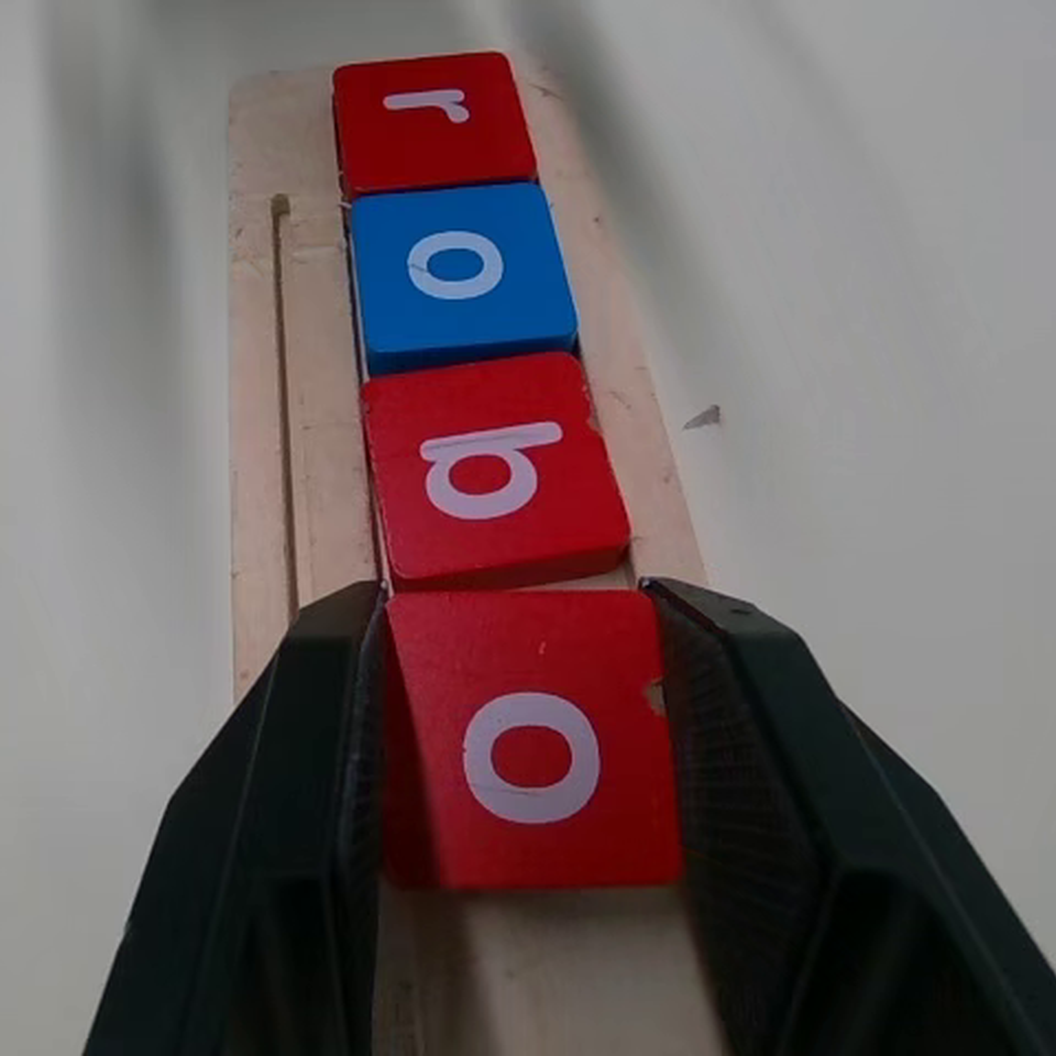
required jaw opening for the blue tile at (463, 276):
0.029 m
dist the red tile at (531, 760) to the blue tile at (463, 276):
0.067 m
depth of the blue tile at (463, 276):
0.120 m
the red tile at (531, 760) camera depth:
0.086 m
